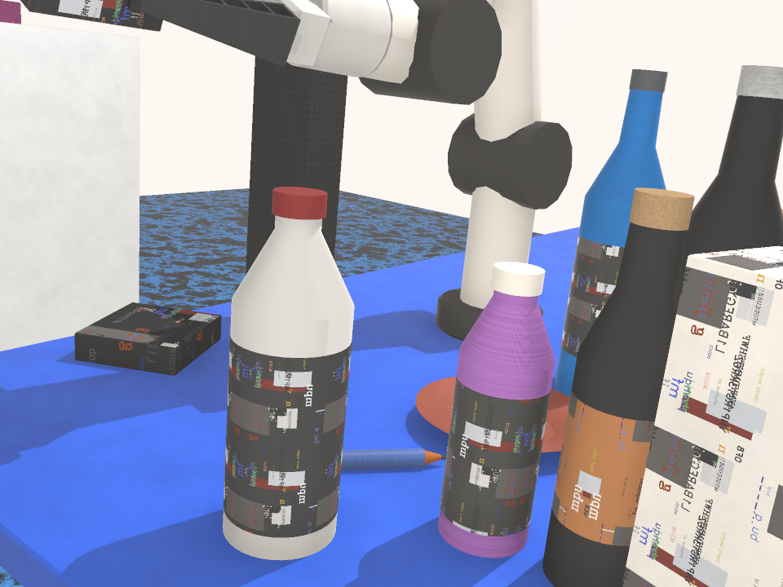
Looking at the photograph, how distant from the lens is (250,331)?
1.382ft

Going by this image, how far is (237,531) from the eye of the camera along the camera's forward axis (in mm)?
456

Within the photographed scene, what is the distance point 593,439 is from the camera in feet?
1.380

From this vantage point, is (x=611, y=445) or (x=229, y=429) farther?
(x=229, y=429)

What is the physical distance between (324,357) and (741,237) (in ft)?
0.819

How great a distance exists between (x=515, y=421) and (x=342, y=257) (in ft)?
12.604

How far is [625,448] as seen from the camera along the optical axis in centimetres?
41.3

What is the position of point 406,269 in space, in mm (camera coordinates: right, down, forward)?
(23, -36, 1166)

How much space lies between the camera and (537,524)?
1.694ft

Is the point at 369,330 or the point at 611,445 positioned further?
the point at 369,330

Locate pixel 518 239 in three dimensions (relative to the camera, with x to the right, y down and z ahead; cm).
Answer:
(13.9, -5.9, 85.3)

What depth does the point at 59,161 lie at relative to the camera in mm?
1689

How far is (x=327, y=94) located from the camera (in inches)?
73.14

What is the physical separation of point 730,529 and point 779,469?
3.6 cm

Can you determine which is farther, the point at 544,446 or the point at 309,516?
the point at 544,446

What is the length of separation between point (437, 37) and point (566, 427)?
0.354 meters

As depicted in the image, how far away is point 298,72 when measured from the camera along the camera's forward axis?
5.975ft
